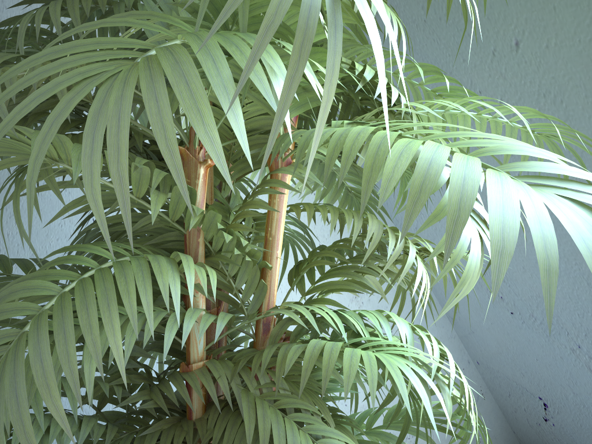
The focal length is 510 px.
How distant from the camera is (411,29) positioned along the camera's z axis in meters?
1.38

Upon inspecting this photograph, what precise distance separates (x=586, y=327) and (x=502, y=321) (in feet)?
1.20

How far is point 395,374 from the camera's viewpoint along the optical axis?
0.46 m

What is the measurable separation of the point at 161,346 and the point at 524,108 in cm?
62

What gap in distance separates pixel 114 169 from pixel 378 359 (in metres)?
0.47

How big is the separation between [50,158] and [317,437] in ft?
1.32

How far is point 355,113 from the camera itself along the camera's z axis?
0.78 m

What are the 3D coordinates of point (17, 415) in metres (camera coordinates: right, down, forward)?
(-0.21, 0.14, 0.38)

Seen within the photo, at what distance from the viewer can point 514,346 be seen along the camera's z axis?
195 centimetres

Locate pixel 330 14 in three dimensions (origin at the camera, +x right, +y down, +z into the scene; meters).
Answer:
(0.02, -0.09, 0.23)

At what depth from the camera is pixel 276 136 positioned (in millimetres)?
222

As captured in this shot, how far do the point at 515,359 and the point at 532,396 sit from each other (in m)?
0.21

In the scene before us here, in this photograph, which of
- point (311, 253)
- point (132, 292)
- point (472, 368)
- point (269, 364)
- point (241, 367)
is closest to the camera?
point (132, 292)

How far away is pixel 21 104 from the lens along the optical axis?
0.26 metres

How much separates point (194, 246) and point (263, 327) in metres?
0.14

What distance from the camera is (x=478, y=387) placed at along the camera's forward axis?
7.61 feet

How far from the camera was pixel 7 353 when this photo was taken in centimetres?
41

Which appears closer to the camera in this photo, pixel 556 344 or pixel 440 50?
pixel 440 50

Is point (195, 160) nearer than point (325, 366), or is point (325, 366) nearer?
point (325, 366)

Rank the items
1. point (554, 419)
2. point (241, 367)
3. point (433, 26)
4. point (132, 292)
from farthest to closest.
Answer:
point (554, 419) → point (433, 26) → point (241, 367) → point (132, 292)

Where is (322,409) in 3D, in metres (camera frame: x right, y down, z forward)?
(0.03, 0.22, 0.60)

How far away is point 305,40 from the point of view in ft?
0.71

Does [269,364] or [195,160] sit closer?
[195,160]
